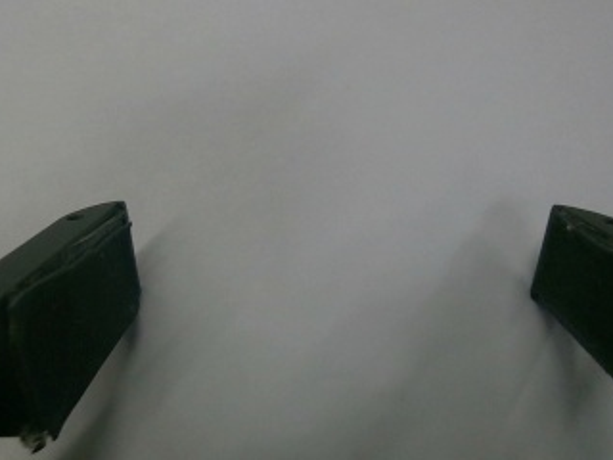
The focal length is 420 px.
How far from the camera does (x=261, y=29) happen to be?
15.0 centimetres

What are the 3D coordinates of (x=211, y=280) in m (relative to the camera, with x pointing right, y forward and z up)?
(-0.027, 0.119, -0.015)

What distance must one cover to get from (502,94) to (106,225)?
0.435 feet

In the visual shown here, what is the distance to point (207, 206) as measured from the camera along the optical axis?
0.415ft

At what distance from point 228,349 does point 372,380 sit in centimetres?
4.0

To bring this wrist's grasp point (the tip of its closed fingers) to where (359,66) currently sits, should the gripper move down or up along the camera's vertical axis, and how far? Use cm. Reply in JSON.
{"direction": "up", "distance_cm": 6.0}

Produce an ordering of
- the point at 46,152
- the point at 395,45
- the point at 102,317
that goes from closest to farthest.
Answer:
the point at 102,317
the point at 46,152
the point at 395,45

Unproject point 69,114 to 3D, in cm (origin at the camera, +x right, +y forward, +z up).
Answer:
(-7.7, 13.5, 3.8)

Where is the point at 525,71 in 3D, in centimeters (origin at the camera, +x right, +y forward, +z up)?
(7.9, 14.8, 5.7)

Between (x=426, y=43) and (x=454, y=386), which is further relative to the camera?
(x=426, y=43)

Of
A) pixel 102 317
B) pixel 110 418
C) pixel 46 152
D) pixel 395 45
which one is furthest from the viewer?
pixel 395 45

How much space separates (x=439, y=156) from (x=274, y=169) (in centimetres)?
5.3

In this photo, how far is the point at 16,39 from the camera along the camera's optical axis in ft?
0.473

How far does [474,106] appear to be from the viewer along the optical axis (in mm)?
142

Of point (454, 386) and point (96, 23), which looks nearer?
point (454, 386)

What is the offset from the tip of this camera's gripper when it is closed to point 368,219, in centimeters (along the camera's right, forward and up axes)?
(0.9, 1.5, 0.5)

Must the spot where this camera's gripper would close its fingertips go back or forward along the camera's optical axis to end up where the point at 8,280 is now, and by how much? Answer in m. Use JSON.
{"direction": "back", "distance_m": 0.048}

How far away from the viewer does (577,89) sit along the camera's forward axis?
0.146 metres

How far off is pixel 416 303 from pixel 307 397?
40 millimetres

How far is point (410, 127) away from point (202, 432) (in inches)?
4.36

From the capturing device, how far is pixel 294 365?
113 millimetres

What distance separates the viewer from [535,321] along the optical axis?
0.387 feet

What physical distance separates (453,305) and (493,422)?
32 millimetres

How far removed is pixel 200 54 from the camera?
0.477 ft

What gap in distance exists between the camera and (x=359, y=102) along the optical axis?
0.141m

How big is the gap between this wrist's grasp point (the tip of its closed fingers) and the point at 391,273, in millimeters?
20
